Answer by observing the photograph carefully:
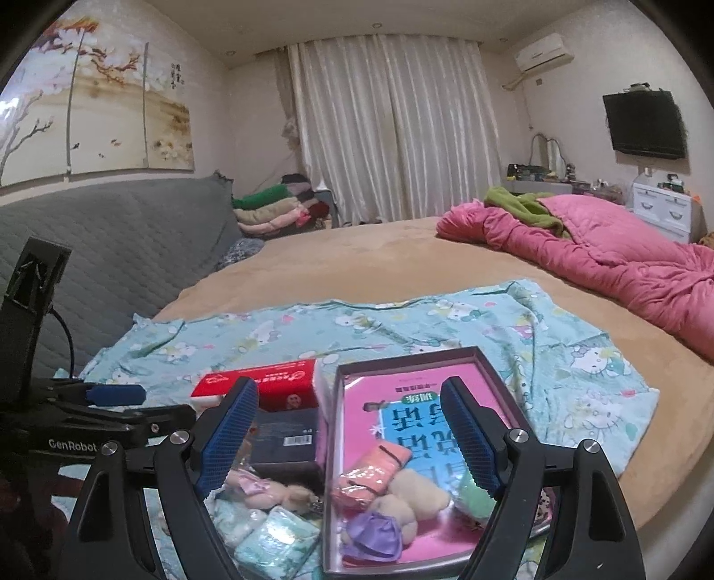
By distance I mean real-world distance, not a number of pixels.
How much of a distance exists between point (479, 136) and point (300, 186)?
6.892ft

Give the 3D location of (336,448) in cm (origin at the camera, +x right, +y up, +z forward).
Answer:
(-1.9, -16.9, 29.6)

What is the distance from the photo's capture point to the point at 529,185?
7.653 feet

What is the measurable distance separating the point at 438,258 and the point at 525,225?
1.200 feet

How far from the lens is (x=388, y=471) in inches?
9.48

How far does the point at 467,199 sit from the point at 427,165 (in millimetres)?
620

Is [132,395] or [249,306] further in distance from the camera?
[249,306]

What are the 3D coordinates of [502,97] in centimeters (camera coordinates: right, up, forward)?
(179.4, 248.6, 220.8)

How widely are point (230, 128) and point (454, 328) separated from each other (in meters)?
3.046

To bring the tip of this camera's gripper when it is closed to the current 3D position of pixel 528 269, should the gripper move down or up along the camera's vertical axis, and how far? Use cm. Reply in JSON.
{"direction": "up", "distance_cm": 14.7}

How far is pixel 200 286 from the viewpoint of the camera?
1.036m

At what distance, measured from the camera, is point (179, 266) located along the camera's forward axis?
3.576 ft

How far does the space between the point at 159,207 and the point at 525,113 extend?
370.8 cm

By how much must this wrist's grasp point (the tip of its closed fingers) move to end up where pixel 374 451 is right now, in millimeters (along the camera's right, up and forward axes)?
(23, -122, 140)

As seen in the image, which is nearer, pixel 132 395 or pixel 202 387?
pixel 132 395

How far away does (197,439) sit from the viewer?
0.070 meters

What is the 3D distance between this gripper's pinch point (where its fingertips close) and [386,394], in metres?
0.268

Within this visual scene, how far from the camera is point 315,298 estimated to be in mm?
753

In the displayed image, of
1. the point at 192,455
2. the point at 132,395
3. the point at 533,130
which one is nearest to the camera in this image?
the point at 192,455

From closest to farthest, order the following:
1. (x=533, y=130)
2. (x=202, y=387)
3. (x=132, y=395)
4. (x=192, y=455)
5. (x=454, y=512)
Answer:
(x=192, y=455) → (x=132, y=395) → (x=454, y=512) → (x=202, y=387) → (x=533, y=130)

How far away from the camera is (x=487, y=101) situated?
2258 mm

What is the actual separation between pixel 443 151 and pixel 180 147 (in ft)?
8.334

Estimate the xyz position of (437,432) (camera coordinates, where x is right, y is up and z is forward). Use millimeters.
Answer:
(104, -154, 300)

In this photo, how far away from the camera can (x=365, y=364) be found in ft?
1.357

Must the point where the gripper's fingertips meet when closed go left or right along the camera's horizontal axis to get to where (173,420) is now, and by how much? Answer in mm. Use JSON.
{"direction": "left", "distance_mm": 111}

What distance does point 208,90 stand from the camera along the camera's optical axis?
66.85 inches

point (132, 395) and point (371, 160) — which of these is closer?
point (132, 395)
